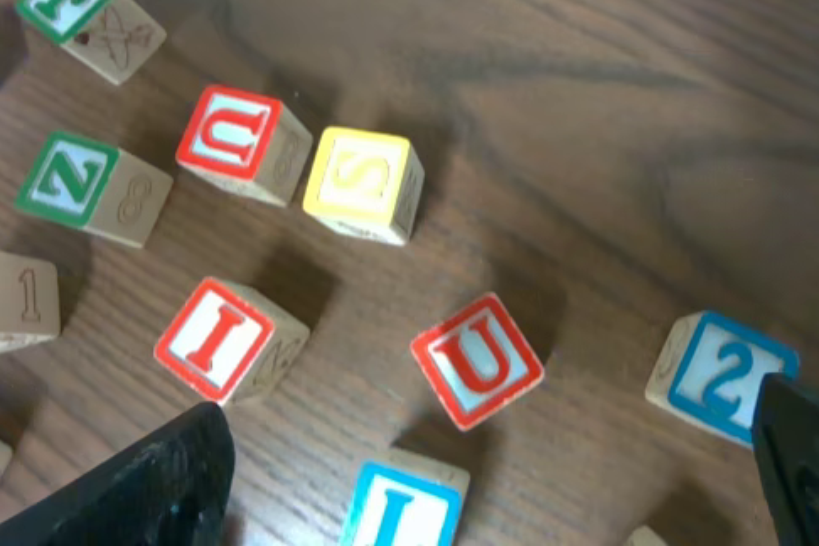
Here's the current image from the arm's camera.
Splitting the image with a vertical line between the cube near x=479, y=363 and the wooden block near x=98, y=191, is the cube near x=479, y=363 in the right or left part? Return JSON. Answer: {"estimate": "right"}
Drawing a vertical line through the wooden block near x=98, y=191, how many of the cube near x=479, y=363 and the wooden block near x=98, y=191 lie strictly to its right in the picture: none or one? Return JSON. Answer: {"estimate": "one"}
